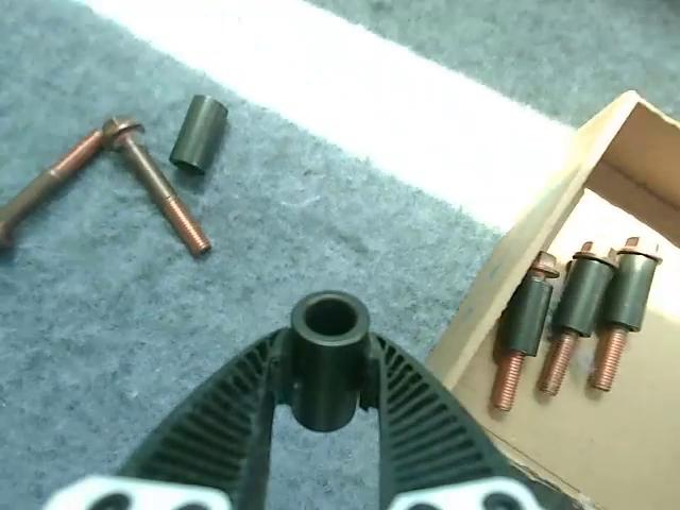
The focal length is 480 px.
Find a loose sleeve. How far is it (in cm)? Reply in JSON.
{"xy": [199, 132], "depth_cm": 22.6}
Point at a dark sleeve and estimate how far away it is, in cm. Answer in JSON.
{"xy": [320, 394], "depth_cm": 12.1}
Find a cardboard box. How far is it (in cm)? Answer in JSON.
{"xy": [499, 288], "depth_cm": 19.0}
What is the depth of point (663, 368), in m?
0.236
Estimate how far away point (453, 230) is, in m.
0.242
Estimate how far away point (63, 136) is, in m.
0.237
